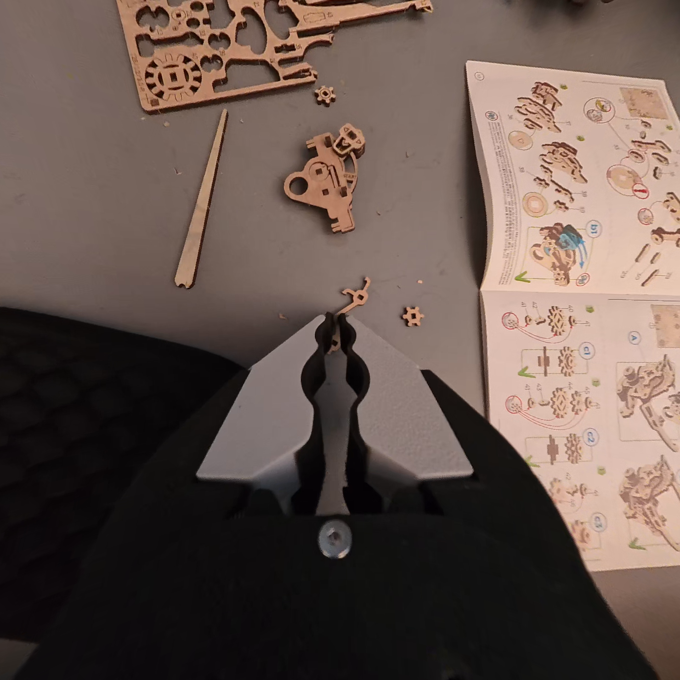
Q1. How far is the tapered wooden stick located at (200, 206) from where the picture was taken?
Options: 9.8 centimeters | 15.3 centimeters | 6.3 centimeters | 4.1 centimeters
A1. 15.3 centimeters

Q2. what is distance between the small wooden gear located at (413, 315) and the punched parts sheet located at (221, 48)
Options: 8.8 centimeters | 4.1 centimeters | 18.9 centimeters
A2. 18.9 centimeters

Q3. How far into the scene is pixel (183, 148), counting from the camera?
Options: 9.1 centimeters | 15.9 centimeters
A3. 15.9 centimeters

Q4. please estimate depth for the small wooden gear located at (413, 315)
Options: 7.4 centimeters | 16.1 centimeters | 10.9 centimeters
A4. 16.1 centimeters

